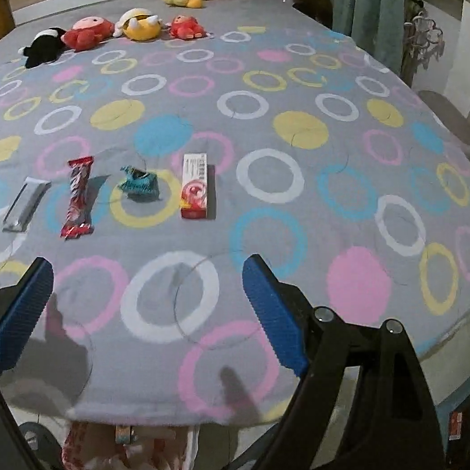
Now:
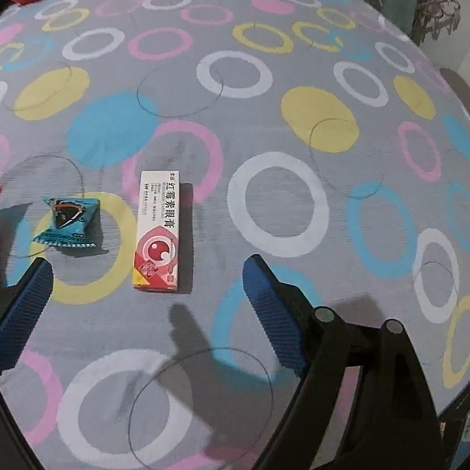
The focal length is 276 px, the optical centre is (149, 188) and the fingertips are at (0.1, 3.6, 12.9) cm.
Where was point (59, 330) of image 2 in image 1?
[129, 243]
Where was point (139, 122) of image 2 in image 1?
[180, 132]
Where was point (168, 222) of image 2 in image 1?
[201, 177]
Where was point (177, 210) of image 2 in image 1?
[206, 174]
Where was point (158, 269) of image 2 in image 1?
[196, 199]
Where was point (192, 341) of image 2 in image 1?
[217, 246]
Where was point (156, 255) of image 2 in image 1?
[194, 192]
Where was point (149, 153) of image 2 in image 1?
[187, 149]
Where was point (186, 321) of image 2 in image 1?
[213, 234]
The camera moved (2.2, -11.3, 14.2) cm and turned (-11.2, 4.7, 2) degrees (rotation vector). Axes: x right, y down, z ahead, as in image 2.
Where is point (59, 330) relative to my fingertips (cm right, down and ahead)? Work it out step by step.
In image 1: (129, 243)
Lens distortion: too large to triangulate
Depth: about 19.5 cm
Right of the camera: about -7.4 cm
Down from the camera: about 11.6 cm
From the fingertips = (right, down, depth) - fingertips = (-7.4, 11.6, 19.5) - (0.1, 3.6, 12.9) = (-7.5, 8.0, 6.6) cm
Between the fingers? no
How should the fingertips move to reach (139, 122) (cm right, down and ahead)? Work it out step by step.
In image 1: (180, 132)
Lens distortion: small
Without the rotation = (180, 132) rotated by (11.2, -4.7, -2) degrees = (155, 72)
Parallax in y = 72 - 122 = -50 px
Pixels from centre = 72 - 188 = -116 px
Depth = (focal length * move down - pixels from centre * move ahead) / parallax = (276 * (-11.3) - (-116) * 14.2) / (-50) = (-3118.8 - (-1647.2)) / (-50) = -1471.6 / (-50) = 29.4 cm
Right of the camera: about -1.2 cm
Down from the camera: about -7.1 cm
From the fingertips = (right, down, depth) - fingertips = (-1.2, -7.1, 29.4) - (0.1, 3.6, 12.9) = (-1.3, -10.7, 16.5) cm
Between the fingers? no
